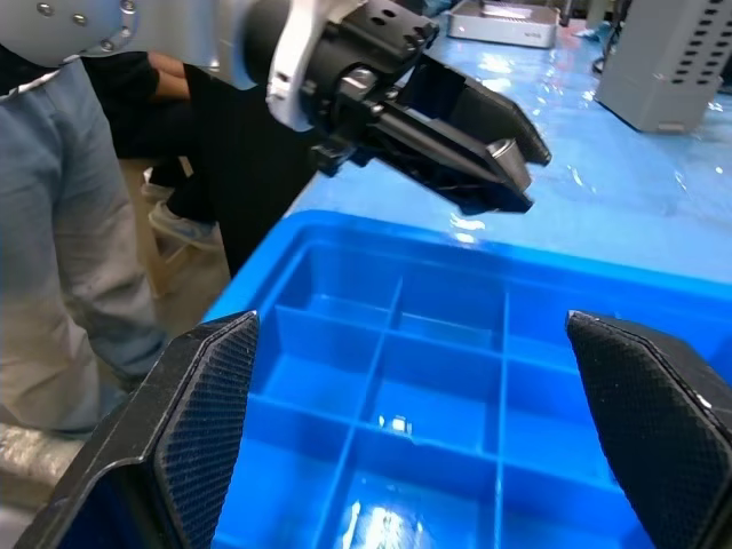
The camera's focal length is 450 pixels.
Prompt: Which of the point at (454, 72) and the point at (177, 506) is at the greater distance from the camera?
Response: The point at (454, 72)

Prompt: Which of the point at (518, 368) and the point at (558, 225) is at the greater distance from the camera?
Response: The point at (558, 225)

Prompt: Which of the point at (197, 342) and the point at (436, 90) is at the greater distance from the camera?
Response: The point at (436, 90)

